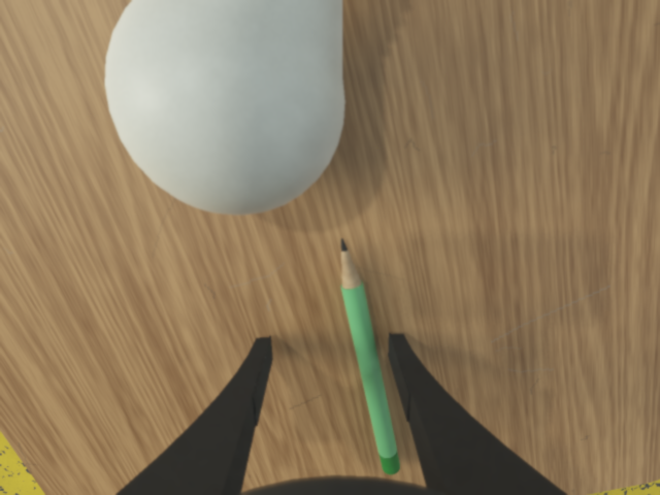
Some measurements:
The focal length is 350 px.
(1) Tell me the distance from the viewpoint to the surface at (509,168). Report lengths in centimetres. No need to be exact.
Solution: It's 11 cm away.
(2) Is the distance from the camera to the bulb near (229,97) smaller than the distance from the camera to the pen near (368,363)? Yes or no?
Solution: Yes.
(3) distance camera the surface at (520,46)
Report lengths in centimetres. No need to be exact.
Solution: The depth is 10 cm.
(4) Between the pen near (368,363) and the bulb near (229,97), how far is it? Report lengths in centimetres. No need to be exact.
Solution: Looks like 10 cm.
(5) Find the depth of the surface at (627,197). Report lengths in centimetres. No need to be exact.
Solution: Roughly 12 cm from the viewpoint.
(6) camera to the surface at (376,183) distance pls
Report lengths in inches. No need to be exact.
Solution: That's 5 in.
